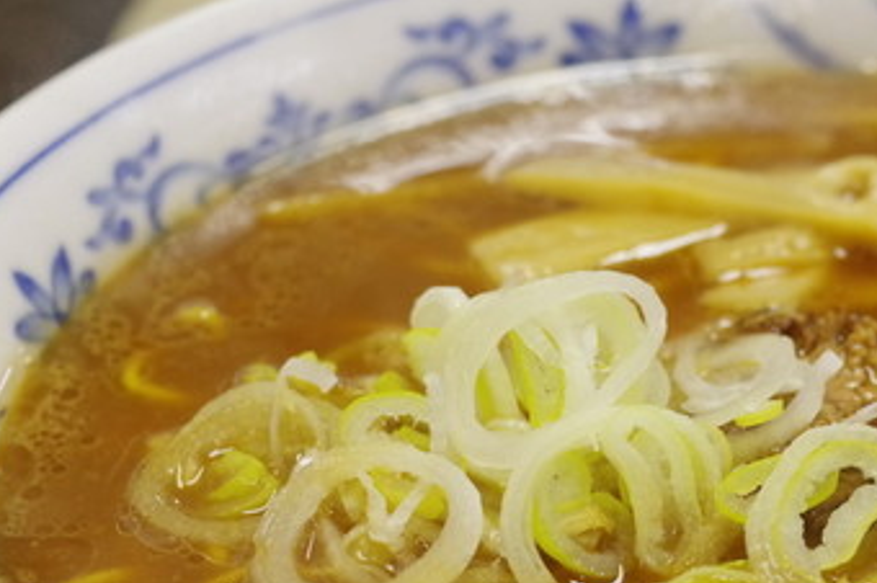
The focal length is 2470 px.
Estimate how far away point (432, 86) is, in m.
0.37
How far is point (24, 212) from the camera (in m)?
0.31
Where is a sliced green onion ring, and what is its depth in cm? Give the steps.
Location: (540, 359)
Edge pixels: (434, 411), (661, 303)
Apparent span = √((661 − 434)² + (411 − 303)²) = 251 px
Actual span ≈ 2.9 cm
Depth = focal length × actual span ÷ apparent span = 2470 × 2.9 ÷ 251 = 28.5 cm
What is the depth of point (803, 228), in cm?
34.4
